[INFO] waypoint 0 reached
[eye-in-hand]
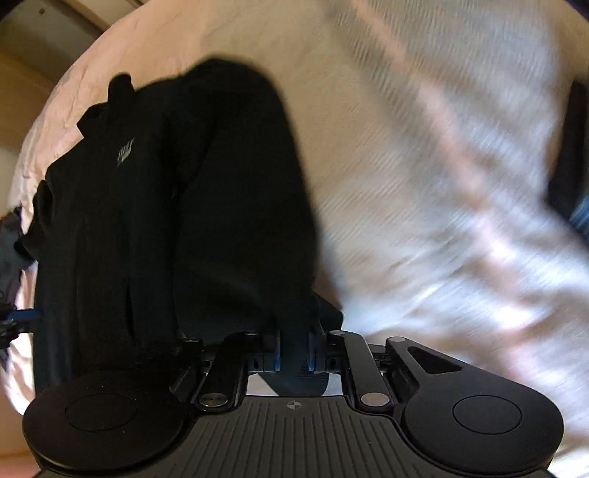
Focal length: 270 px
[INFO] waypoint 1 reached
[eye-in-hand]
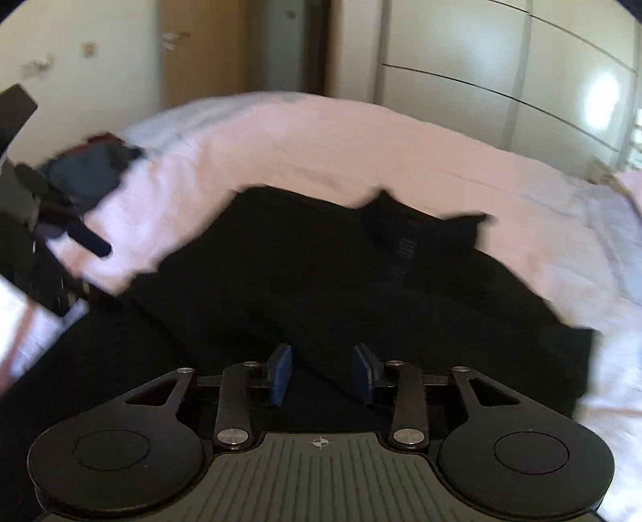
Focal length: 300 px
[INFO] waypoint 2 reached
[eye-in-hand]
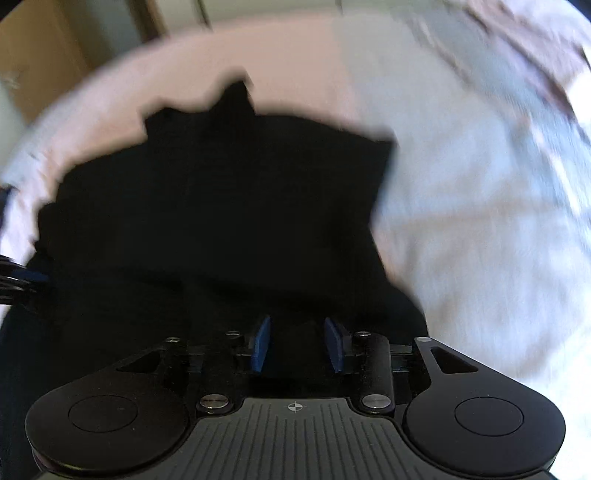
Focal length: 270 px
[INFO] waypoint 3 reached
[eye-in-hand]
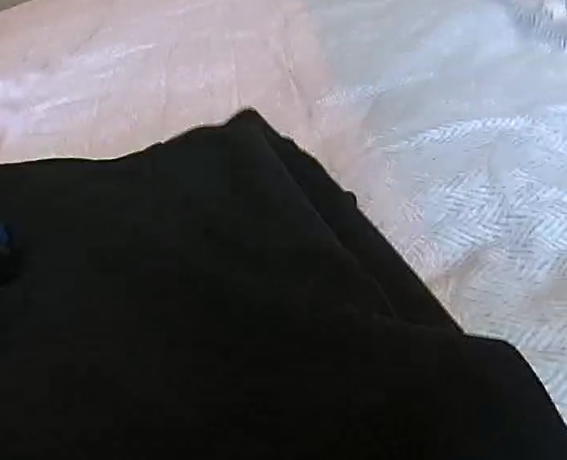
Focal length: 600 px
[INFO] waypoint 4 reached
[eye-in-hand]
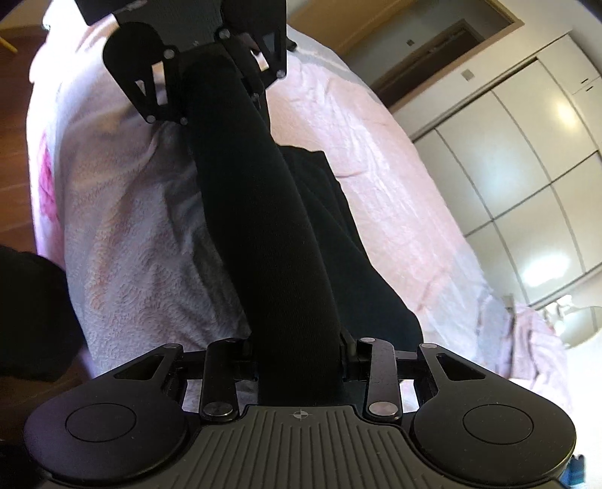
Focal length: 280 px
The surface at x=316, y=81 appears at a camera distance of 69.0 centimeters.
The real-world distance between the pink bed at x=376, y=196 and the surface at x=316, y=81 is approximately 42.2 centimeters.
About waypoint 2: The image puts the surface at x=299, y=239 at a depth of 17.7 centimeters.
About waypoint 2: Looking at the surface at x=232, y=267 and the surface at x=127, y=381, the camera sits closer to the surface at x=127, y=381.
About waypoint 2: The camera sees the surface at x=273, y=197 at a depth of 19.4 centimeters.
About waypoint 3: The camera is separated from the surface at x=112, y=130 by 52.1 centimeters.
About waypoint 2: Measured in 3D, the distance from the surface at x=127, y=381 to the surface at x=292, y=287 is 11.3 centimeters.
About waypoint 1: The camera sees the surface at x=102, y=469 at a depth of 3.7 centimeters.
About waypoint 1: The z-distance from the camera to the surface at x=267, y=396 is 8.5 centimeters.
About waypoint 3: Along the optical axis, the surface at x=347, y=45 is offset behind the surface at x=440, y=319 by 33.9 centimeters.
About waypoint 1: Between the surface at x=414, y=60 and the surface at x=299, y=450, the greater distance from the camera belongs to the surface at x=414, y=60.
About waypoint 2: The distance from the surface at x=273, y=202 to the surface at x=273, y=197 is 0.5 centimeters.
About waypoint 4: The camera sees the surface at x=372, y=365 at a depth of 8.0 centimeters.
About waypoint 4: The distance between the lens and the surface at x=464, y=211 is 172.8 centimeters.
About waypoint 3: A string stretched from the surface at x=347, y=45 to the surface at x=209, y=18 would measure 27.2 centimeters.
